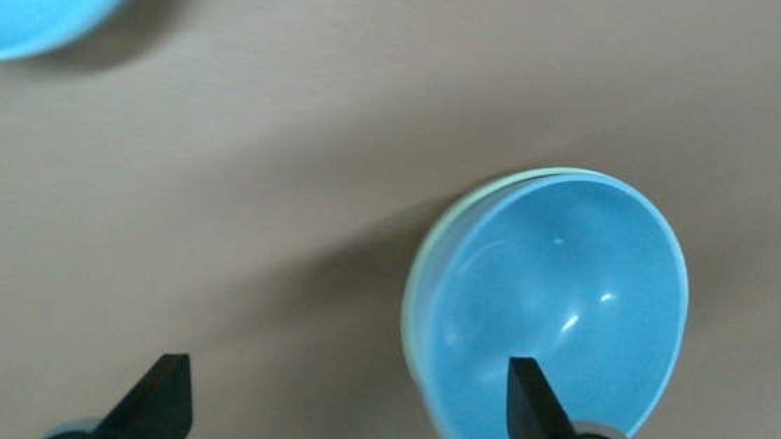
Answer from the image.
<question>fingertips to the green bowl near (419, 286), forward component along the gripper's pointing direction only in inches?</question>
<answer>3.7 inches</answer>
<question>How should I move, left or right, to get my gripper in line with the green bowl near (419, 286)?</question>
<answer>right</answer>
